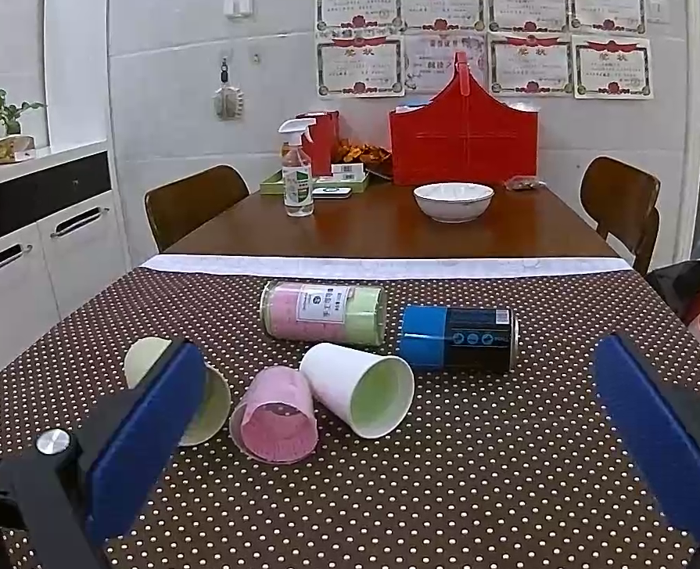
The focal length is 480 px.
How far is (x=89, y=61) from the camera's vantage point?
1.578 meters

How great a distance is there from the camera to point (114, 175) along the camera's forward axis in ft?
5.641

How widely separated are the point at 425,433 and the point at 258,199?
0.967 m

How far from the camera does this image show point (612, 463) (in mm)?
333

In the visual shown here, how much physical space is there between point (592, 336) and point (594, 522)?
277 millimetres

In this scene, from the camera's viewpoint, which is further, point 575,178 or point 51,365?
point 575,178

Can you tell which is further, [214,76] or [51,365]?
[214,76]

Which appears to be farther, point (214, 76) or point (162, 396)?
point (214, 76)

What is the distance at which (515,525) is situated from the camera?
29.7 centimetres

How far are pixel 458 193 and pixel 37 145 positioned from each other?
1744mm

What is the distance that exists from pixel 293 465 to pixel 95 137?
5.891ft

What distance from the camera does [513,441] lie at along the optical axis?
0.379 meters

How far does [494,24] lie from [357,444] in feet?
4.409

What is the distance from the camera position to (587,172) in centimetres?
127.3

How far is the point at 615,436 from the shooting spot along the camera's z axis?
36.3cm

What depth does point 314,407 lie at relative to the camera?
446mm

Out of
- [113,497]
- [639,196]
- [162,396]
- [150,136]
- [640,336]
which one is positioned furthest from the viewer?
[150,136]

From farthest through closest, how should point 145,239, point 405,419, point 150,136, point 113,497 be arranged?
point 145,239 → point 150,136 → point 405,419 → point 113,497

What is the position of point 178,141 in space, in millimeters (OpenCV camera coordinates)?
(-638, -503, 1635)

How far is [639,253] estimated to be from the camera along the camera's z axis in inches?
37.71

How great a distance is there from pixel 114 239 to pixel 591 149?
1.770 metres

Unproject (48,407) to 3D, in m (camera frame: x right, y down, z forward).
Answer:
(-0.325, 0.142, 0.436)

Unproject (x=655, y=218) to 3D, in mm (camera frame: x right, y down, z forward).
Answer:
(688, -131, 929)
